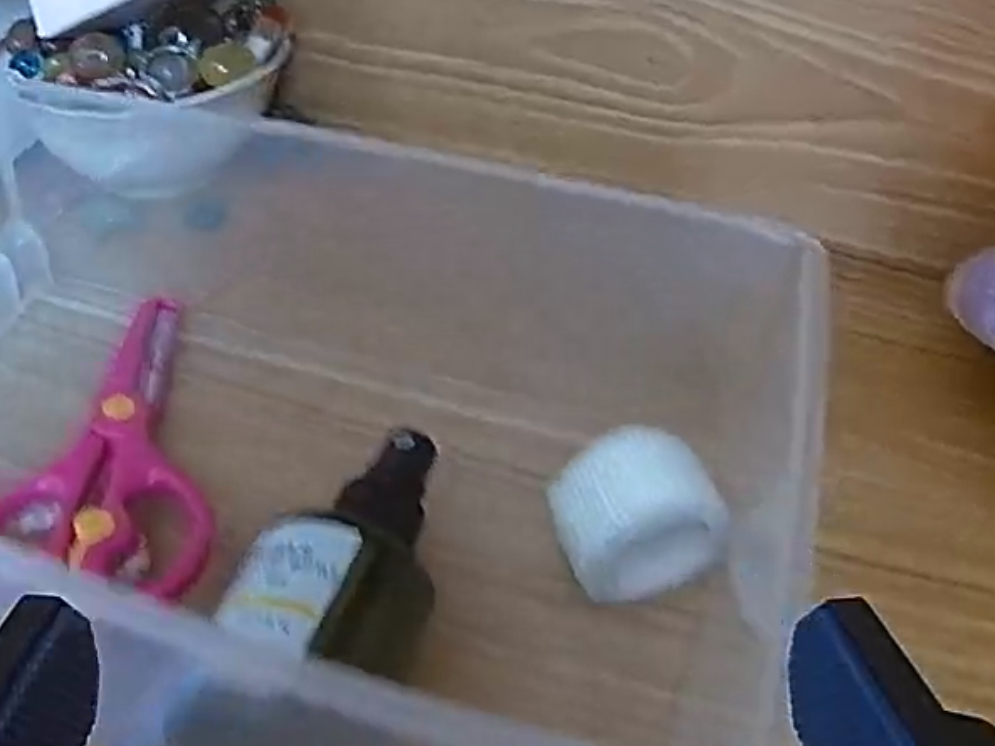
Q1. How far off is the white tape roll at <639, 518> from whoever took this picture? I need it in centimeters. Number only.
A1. 22.8

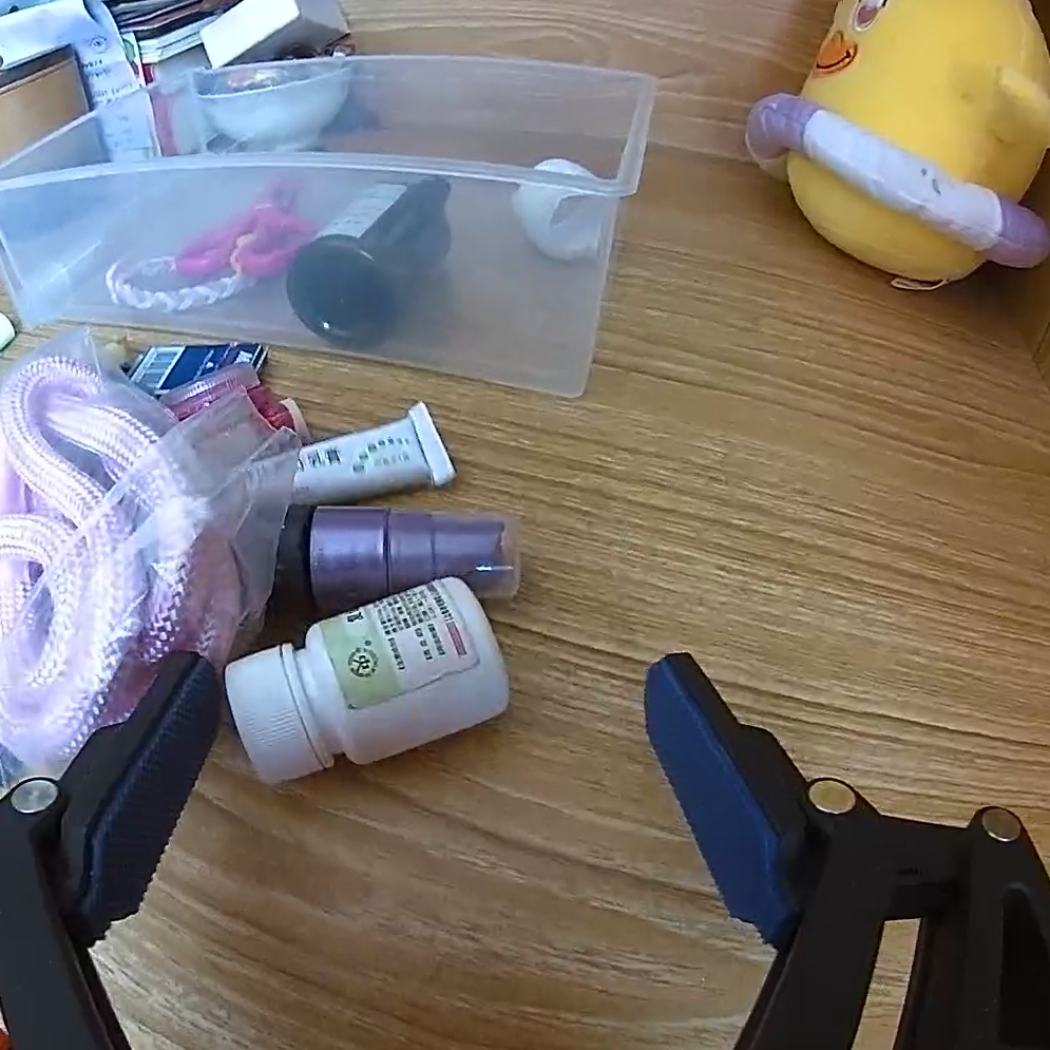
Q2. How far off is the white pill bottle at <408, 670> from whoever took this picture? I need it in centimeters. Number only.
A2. 11.1

